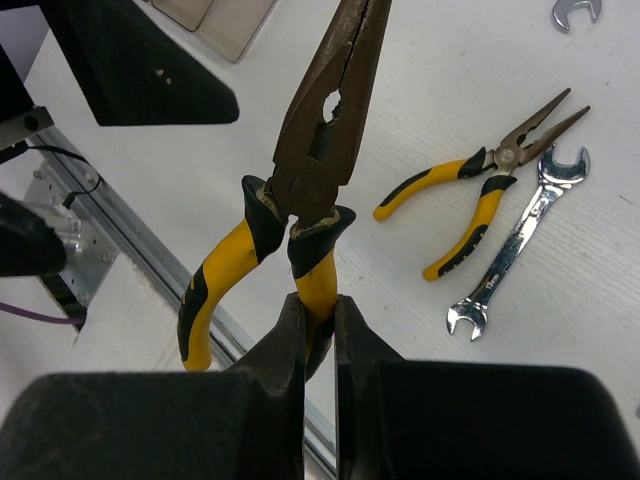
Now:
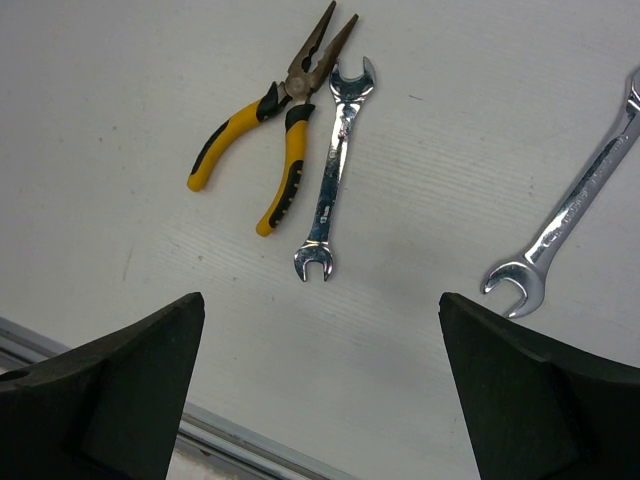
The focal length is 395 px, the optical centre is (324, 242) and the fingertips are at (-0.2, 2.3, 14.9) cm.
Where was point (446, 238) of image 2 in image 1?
[614, 347]
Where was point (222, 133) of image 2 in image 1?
[421, 179]
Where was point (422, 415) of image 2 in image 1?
out of view
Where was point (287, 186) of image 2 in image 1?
[466, 244]
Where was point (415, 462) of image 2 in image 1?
out of view
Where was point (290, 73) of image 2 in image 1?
[503, 144]
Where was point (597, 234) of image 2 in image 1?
out of view
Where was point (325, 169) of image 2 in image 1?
[507, 240]
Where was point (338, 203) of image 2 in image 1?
[508, 274]
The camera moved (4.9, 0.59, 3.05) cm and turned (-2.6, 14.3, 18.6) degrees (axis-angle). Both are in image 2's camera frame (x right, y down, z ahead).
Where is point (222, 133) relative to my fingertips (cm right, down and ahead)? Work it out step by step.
In image 1: (421, 179)
Lens distortion: small
With the camera's turn undone = (421, 179) rotated by (2.6, -14.3, -18.6) degrees = (295, 151)
Shift in x = 295 − 222 = 73 px
Pixels from centre = 295 − 324 = -29 px
Depth = (focal length × move right − pixels from centre × move ahead) / shift = (395 × 4.9 − (-29) × 3.05) / 73 = (1935.5 − (-88.45)) / 73 = 2023.95 / 73 = 27.7 cm
Right of the camera = (x − centre x) × depth / focal length = (222 − 324) × 27.7 / 395 = -7.2 cm
Down from the camera = (y − centre y) × depth / focal length = (133 − 242) × 27.7 / 395 = -7.6 cm
From the fingertips = (right, down, depth) − fingertips = (-7.2, -7.6, 27.7) − (-0.2, 2.3, 14.9) = (-7.0, -9.9, 12.8) cm
Would the fingertips close on that exact spot? no
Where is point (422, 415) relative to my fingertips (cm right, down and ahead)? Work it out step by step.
In image 1: out of view, so can't triangulate
Depth by eye ≈ 27.6 cm
Right of the camera = (x − centre x) × depth / focal length = (422 − 324) × 27.6 / 395 = 6.8 cm
Down from the camera = (y − centre y) × depth / focal length = (415 − 242) × 27.6 / 395 = 12.1 cm
From the fingertips = (right, down, depth) − fingertips = (6.8, 12.1, 27.6) − (-0.2, 2.3, 14.9) = (7.0, 9.8, 12.7) cm
Would the fingertips close on that exact spot? no
